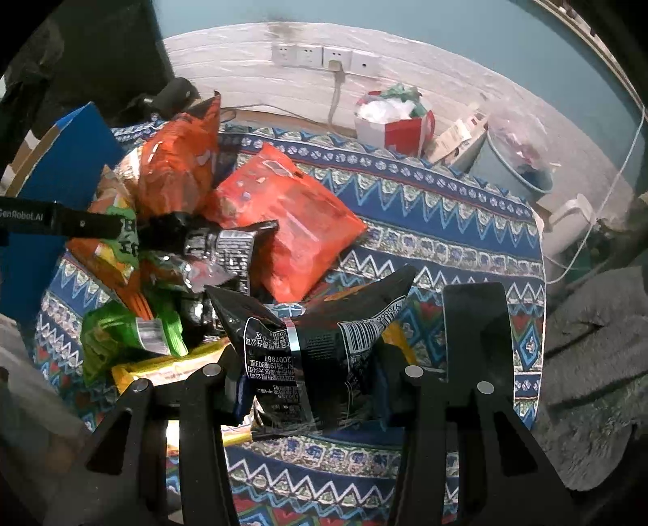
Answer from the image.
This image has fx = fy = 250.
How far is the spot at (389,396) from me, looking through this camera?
Looks like 2.7 in.
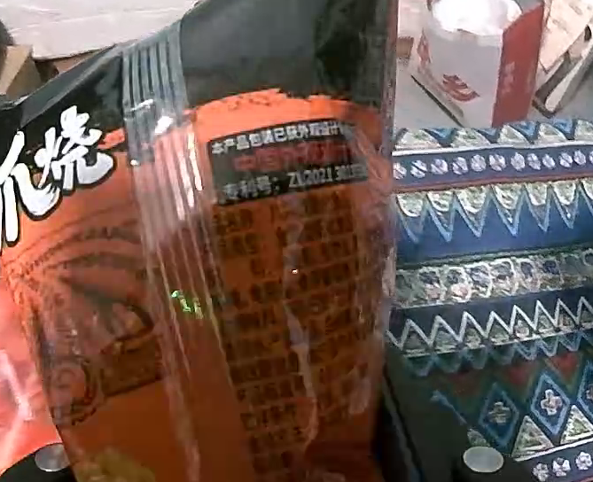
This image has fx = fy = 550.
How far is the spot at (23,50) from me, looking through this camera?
Looks like 33.2 in.
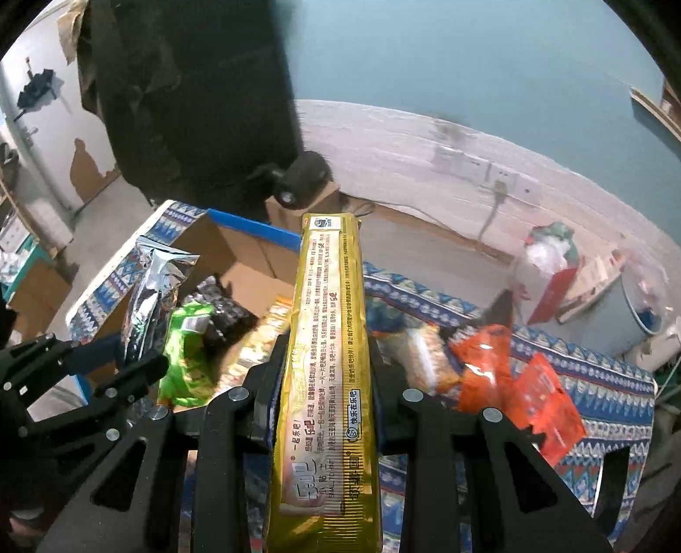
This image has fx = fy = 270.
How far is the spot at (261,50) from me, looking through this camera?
Looks like 22.4 in.
